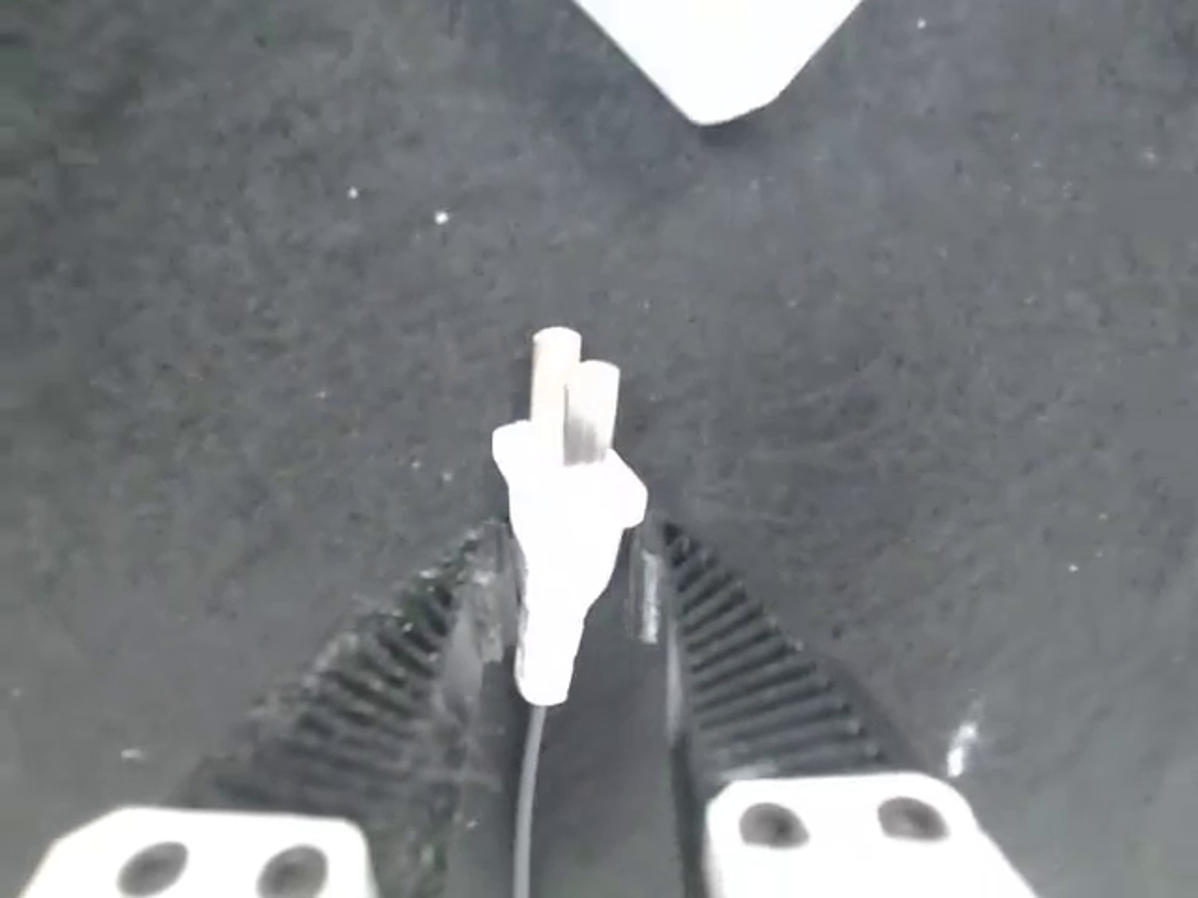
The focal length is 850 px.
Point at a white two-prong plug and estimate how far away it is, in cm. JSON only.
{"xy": [575, 496], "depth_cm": 11.2}
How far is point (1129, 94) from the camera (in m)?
0.13
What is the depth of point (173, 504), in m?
0.11
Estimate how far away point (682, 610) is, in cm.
10.6
